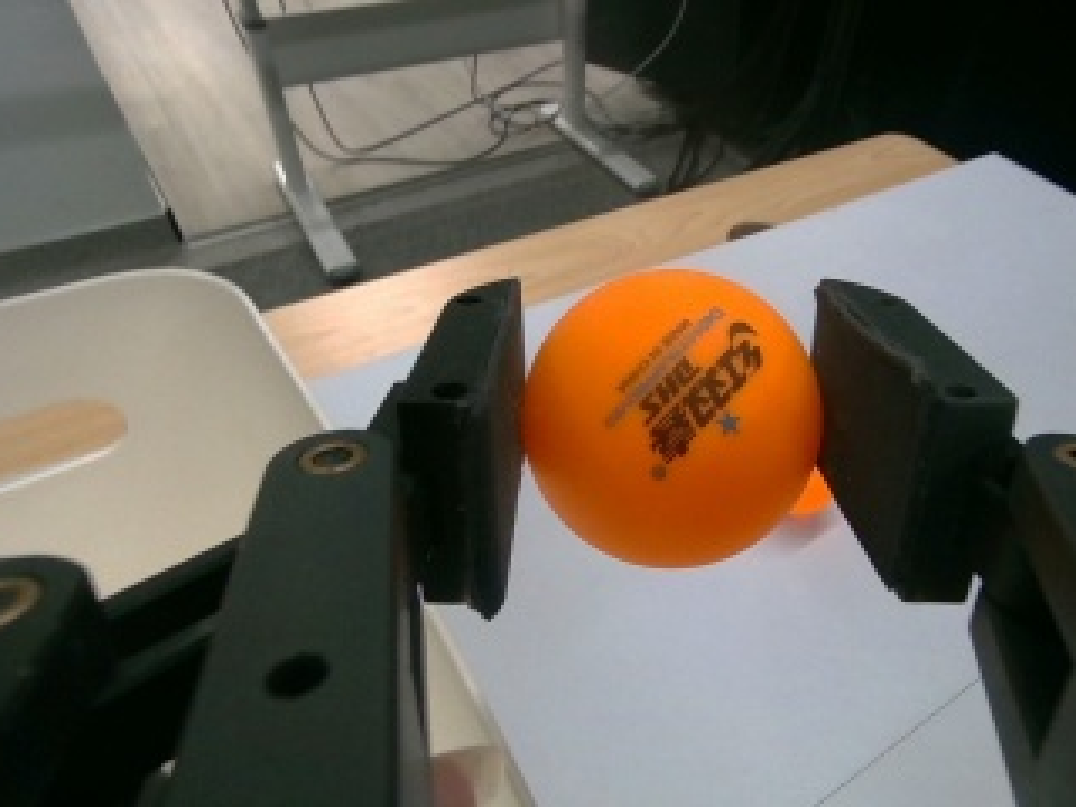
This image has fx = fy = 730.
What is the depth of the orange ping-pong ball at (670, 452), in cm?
10.9
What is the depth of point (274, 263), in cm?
160.1
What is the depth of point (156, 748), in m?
0.067
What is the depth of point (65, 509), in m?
0.241
